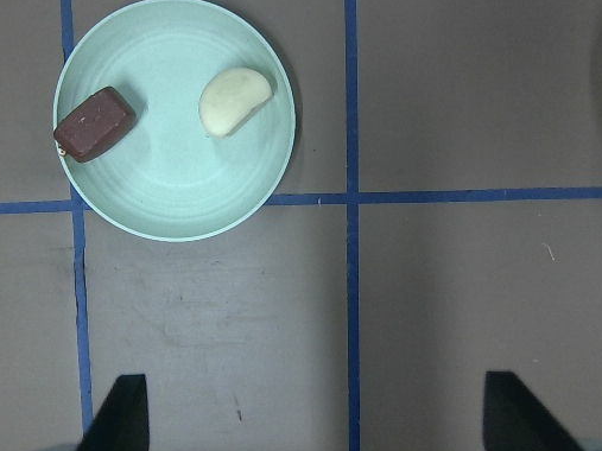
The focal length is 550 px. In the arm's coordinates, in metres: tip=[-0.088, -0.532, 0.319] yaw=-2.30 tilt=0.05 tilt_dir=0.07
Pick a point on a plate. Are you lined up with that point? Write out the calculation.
Plate: pixel (172, 182)
Spot straight below the gripper: (297, 229)
Offset right in the image ≈ -0.107 m
Offset up in the image ≈ 0.044 m
Image right, in the arm's axes = (cos(yaw), sin(yaw)) = (cos(-2.30), sin(-2.30)) = (-0.666, -0.746)
Image up, in the arm's axes = (-sin(yaw), cos(yaw)) = (0.746, -0.666)
Move = offset right × image right + offset up × image up = -0.107 × (-0.666, -0.746) + 0.044 × (0.746, -0.666) = (0.104, 0.051) m
Goal = tip + move = (-0.088, -0.532) + (0.104, 0.051) = (0.016, -0.481) m
Length of the move = √(0.104² + 0.051²) = 0.116 m
Lined up (within 0.02 m)? 0.116 ≥ 0.02, so no
